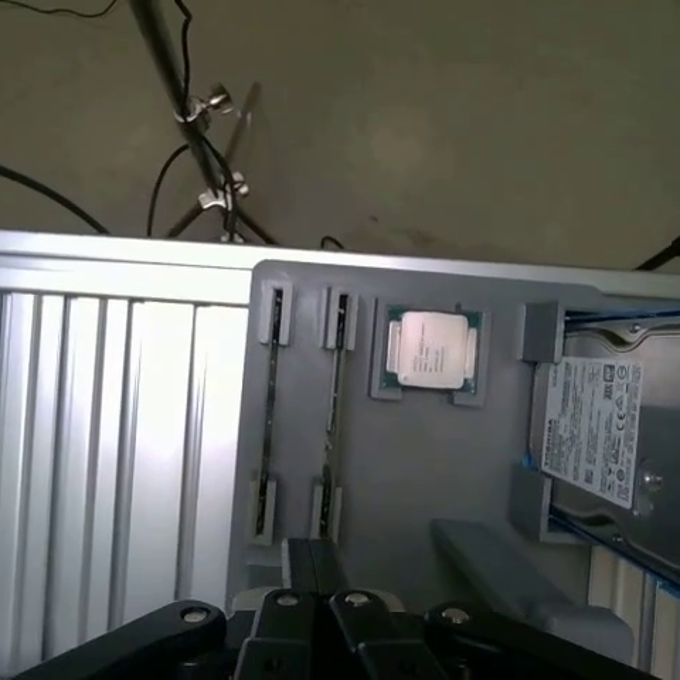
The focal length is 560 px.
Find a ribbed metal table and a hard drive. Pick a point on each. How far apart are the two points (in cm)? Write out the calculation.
Ribbed metal table: pixel (95, 439), depth ≈ 33.5 cm
Hard drive: pixel (612, 425), depth ≈ 24.3 cm
Offset across the image ≈ 25.6 cm
Depth offset = 33.5 − 24.3 = 9.2 cm
Straight-line distance = √(offset across the image² + depth offset²) = √(25.6² + 9.2²) = 27.2 cm
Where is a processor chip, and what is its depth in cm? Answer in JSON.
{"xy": [429, 347], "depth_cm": 31.2}
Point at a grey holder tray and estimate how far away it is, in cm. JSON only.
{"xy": [435, 468], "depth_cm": 32.5}
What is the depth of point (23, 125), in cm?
120.0
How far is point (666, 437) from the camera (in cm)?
21.1
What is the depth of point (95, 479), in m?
0.335
